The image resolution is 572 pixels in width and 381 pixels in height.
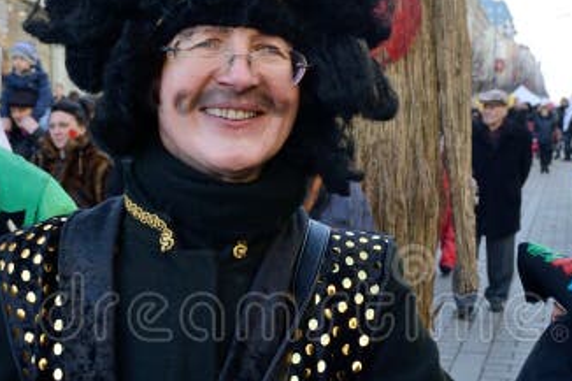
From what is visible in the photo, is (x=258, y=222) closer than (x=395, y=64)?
Yes

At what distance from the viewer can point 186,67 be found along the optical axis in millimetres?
1560

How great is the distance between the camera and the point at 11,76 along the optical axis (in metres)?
9.36

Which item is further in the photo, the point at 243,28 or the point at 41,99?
the point at 41,99

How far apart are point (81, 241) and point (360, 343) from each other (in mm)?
479

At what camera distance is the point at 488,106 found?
9280 millimetres

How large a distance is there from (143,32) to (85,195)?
5117 mm

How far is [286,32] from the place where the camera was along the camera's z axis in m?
1.60

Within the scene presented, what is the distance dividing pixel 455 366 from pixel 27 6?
42.4 feet

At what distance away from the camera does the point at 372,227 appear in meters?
4.75

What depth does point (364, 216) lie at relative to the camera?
476cm

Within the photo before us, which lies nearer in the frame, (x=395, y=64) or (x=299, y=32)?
(x=299, y=32)

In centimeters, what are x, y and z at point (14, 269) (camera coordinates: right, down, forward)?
(-44, 13, 161)

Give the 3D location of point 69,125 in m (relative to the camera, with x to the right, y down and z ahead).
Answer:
(-1.57, -0.46, 7.41)

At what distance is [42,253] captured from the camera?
163 cm

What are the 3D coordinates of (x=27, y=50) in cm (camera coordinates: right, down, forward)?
(-249, -134, 991)

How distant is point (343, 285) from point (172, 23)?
485mm

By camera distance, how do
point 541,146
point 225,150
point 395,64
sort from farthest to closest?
point 541,146 > point 395,64 > point 225,150

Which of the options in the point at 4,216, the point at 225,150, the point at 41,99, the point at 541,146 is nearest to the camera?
the point at 225,150

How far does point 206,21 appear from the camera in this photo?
157cm

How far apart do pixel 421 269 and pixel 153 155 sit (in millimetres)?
3042

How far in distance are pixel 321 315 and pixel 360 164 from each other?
3.22 meters

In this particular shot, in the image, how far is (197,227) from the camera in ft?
5.22
